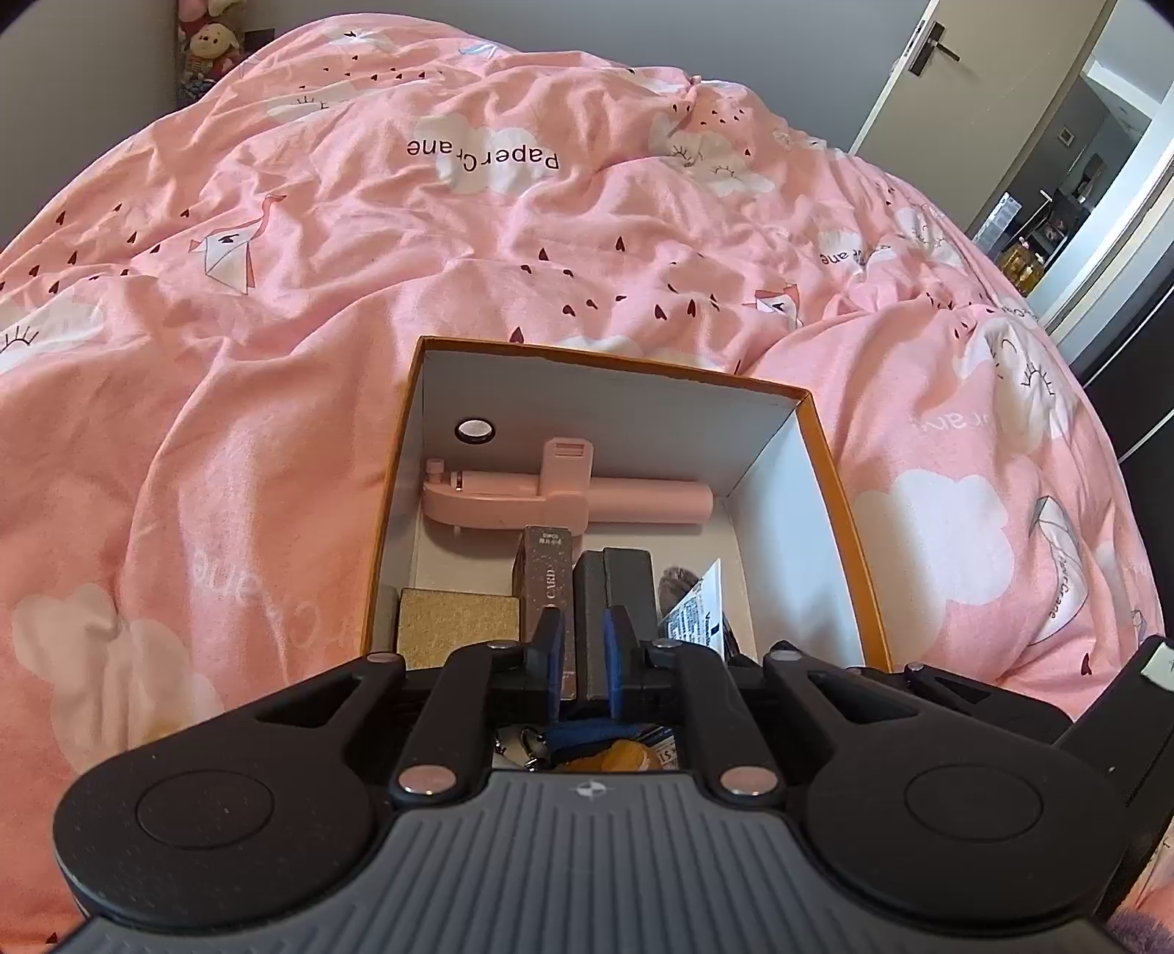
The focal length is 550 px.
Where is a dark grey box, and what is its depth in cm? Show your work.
Pixel: (616, 587)
Endpoints: (606, 595), (654, 591)
Apparent size = sqrt((654 - 606)^2 + (595 - 591)^2) = 48 px
Actual size: about 2.2 cm
Distance = focal length * actual size / apparent size = 550 * 2.2 / 48 = 25.2 cm
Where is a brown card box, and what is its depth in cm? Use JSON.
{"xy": [547, 579], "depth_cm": 25.6}
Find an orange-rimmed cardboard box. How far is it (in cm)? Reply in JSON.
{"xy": [608, 364], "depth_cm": 26.6}
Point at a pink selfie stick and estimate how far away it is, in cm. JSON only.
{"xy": [565, 495], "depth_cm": 30.4}
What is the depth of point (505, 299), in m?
0.37
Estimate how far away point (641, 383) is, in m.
0.28
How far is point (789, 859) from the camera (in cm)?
4.6
